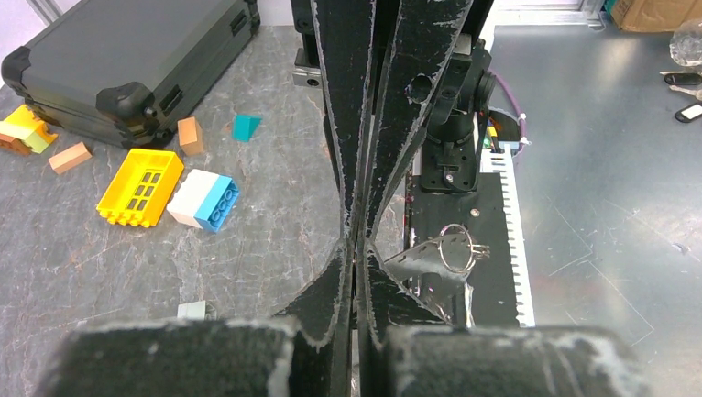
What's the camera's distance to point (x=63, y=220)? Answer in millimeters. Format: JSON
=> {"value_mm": 525}
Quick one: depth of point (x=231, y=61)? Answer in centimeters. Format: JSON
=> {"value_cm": 67.3}
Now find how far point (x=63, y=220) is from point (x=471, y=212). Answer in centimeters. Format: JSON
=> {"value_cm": 52.4}
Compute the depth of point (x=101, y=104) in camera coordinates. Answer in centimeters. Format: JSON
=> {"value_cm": 49.9}
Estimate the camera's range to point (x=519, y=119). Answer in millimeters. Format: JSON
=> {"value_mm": 541}
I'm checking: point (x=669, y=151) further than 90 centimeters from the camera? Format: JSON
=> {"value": false}
